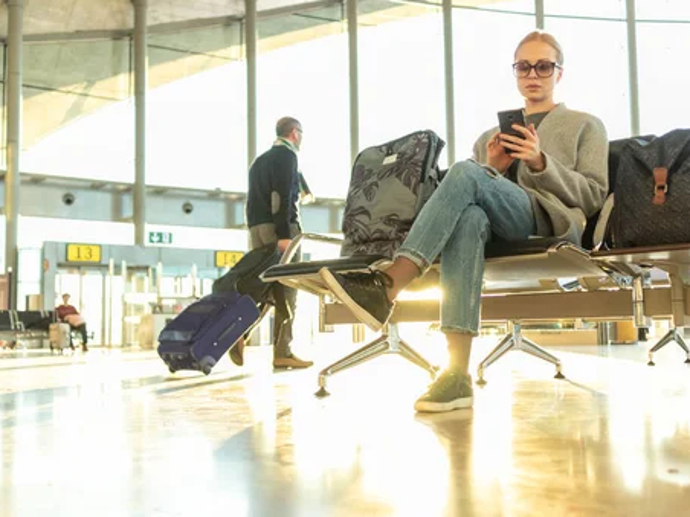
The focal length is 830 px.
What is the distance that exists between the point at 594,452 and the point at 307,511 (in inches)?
29.7

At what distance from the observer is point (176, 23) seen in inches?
671

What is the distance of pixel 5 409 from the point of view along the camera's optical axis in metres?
2.82

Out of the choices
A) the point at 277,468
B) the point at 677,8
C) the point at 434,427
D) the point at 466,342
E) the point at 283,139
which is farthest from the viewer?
the point at 677,8

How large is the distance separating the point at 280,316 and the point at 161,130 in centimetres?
1226

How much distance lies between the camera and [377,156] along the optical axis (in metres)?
3.33

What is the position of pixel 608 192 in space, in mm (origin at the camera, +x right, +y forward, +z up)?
(961, 3036, 240)

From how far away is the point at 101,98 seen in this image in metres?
16.7

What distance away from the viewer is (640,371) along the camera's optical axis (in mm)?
4820

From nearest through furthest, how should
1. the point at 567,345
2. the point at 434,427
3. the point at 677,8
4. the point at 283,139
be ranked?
the point at 434,427, the point at 283,139, the point at 567,345, the point at 677,8

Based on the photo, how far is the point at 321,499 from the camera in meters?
1.22

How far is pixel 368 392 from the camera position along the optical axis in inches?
131

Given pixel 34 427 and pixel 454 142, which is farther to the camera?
pixel 454 142

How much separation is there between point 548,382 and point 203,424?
2048 millimetres

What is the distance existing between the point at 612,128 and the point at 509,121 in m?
11.9

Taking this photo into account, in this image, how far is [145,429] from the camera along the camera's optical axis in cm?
217

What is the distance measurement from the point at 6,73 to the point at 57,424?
15478 millimetres

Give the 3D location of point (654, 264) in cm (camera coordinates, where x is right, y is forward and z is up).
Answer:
(106, 285, -2)

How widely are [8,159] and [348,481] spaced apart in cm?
1561

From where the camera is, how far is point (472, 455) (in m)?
1.63

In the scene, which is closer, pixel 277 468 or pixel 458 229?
pixel 277 468

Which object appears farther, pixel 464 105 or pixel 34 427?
pixel 464 105

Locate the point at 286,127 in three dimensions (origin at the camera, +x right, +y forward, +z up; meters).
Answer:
(-0.36, 5.14, 0.81)
